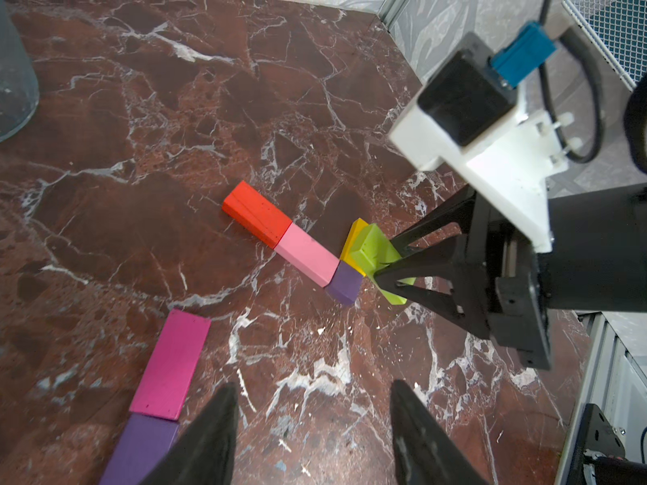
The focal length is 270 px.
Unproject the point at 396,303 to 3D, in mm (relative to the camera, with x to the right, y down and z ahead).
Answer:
(65, 51, 247)

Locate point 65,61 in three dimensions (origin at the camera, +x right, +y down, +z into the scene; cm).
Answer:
(-22.4, -14.7, 22.7)

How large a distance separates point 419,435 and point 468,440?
29.1cm

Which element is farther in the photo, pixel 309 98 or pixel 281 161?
pixel 309 98

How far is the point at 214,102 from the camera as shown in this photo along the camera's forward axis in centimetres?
28.8

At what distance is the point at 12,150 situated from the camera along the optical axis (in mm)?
187

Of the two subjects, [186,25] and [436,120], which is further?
[186,25]

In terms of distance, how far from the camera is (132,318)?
187 mm

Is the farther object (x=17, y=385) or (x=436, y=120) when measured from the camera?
(x=17, y=385)

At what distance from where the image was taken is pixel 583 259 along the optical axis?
0.430 ft

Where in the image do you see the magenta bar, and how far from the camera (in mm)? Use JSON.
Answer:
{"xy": [171, 363], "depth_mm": 177}

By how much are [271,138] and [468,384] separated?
0.35m

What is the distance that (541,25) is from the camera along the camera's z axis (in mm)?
102

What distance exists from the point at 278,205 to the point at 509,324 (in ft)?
0.70

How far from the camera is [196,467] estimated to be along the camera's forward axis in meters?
0.06

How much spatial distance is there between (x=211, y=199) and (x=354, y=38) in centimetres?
41.4

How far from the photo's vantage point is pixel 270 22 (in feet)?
1.27

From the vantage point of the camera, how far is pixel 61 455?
0.15 m
